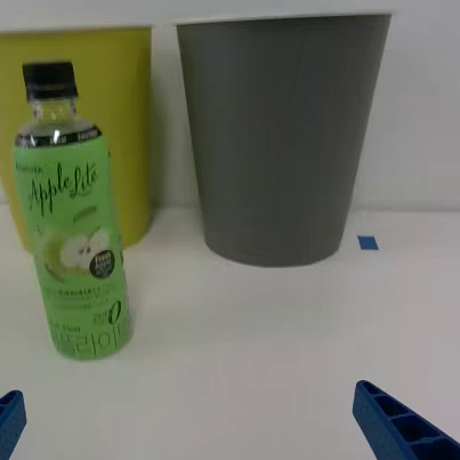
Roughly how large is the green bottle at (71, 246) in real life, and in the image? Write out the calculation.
True size ≈ 20.3 cm
Opposite edges: (49, 63), (86, 358)
Size in the image = √((86 − 49)² + (358 − 63)²) = 297 px
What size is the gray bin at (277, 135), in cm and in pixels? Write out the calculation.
True size ≈ 22.3 cm
Opposite edges: (283, 18), (295, 263)
Size in the image = √((295 − 283)² + (263 − 18)²) = 245 px
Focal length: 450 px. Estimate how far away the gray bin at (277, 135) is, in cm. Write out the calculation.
Distance = focal length × true size ÷ size in the image = 450 × 22.3 ÷ 245 = 41.0 cm
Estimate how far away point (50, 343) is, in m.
0.36
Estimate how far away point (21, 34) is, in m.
0.37
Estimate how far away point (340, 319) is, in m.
0.38
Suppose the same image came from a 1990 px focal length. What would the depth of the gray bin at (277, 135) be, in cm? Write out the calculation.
Distance = focal length × true size ÷ size in the image = 1990 × 22.3 ÷ 245 = 181.1 cm
